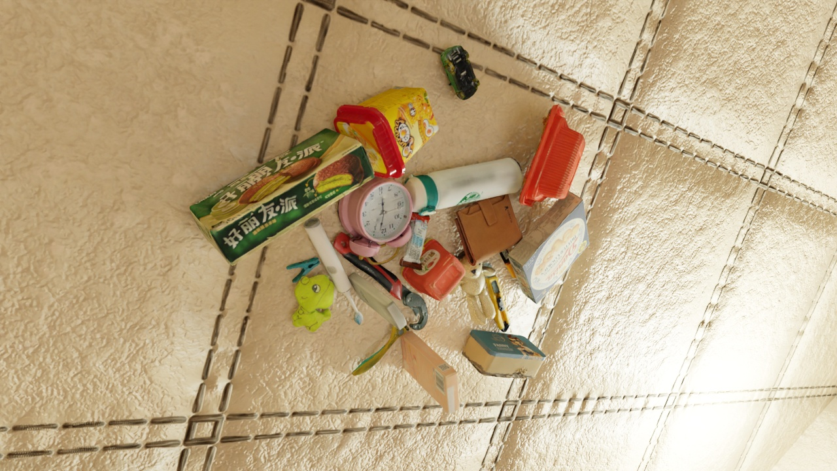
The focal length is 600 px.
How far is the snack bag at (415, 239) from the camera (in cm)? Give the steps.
Edge pixels: (418, 213), (407, 267)
Physical size ≈ 9.5 cm
Size in pixels = sqrt((418 - 407)^2 + (267 - 213)^2) = 55 px
Distance from the camera = focal length * physical size / size in pixels = 600 * 9.5 / 55 = 103.6 cm
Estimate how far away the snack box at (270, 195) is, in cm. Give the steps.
Edge pixels: (206, 237), (362, 146)
Physical size ≈ 25.5 cm
Size in pixels = sqrt((362 - 206)^2 + (237 - 146)^2) = 181 px
Distance from the camera = focal length * physical size / size in pixels = 600 * 25.5 / 181 = 84.5 cm
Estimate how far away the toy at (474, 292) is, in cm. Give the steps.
Edge pixels: (462, 250), (484, 324)
Physical size ≈ 14.7 cm
Size in pixels = sqrt((484 - 462)^2 + (324 - 250)^2) = 77 px
Distance from the camera = focal length * physical size / size in pixels = 600 * 14.7 / 77 = 114.5 cm
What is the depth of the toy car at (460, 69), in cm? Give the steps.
Edge pixels: (450, 47), (469, 98)
Physical size ≈ 9.0 cm
Size in pixels = sqrt((469 - 450)^2 + (98 - 47)^2) = 54 px
Distance from the camera = focal length * physical size / size in pixels = 600 * 9.0 / 54 = 100.0 cm
